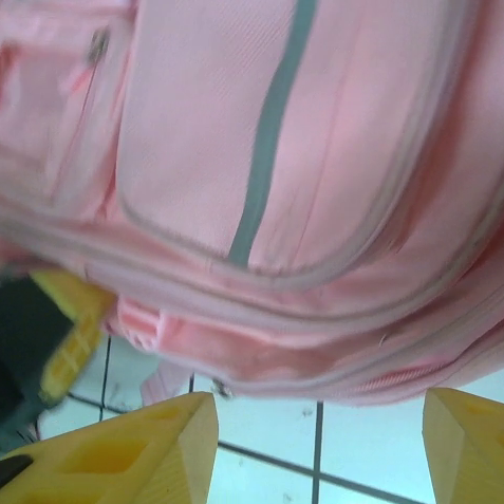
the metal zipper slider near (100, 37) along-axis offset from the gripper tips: 19 centimeters
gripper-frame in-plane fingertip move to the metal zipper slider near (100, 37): Left by 12 centimeters / up by 8 centimeters
